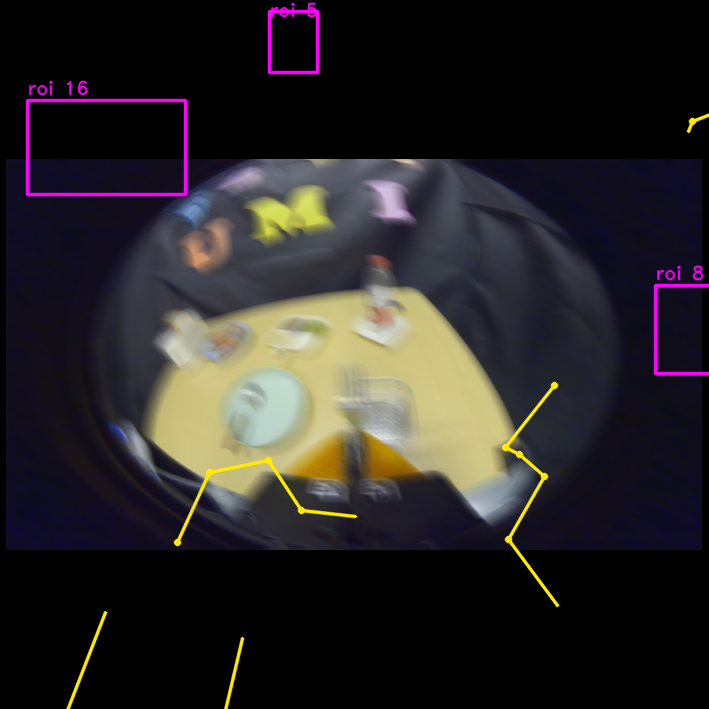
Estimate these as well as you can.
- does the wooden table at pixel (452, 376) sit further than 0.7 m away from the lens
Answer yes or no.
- No.
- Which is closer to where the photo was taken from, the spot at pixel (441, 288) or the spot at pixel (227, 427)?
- The spot at pixel (227, 427).
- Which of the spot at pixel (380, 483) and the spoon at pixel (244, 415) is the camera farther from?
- The spoon at pixel (244, 415).
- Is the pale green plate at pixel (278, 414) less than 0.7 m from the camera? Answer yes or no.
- Yes.
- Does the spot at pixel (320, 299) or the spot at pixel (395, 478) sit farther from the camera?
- The spot at pixel (320, 299).
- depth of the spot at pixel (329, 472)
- Approximately 0.078 m.
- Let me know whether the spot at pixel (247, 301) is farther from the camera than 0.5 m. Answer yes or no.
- Yes.
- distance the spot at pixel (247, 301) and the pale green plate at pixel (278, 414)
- Approximately 0.760 m.
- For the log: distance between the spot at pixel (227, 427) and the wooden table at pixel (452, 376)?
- Approximately 0.497 m.
